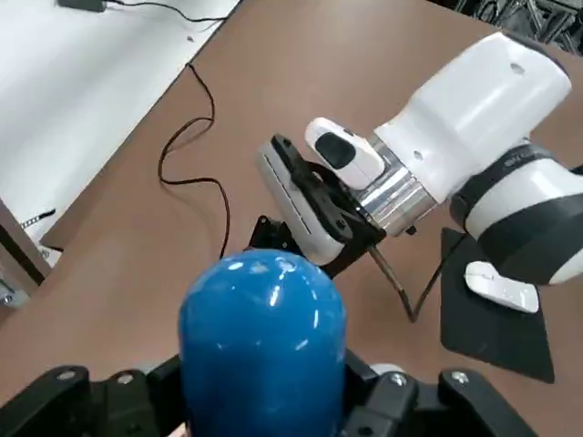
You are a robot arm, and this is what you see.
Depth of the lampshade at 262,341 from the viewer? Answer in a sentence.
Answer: The lampshade at 262,341 lies at roughly 10.3 cm from the camera.
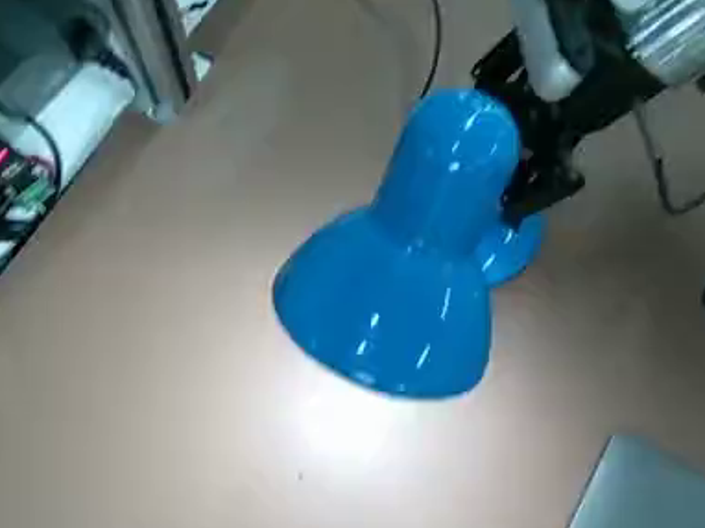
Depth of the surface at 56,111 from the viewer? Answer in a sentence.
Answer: The surface at 56,111 lies at roughly 65.8 cm from the camera.
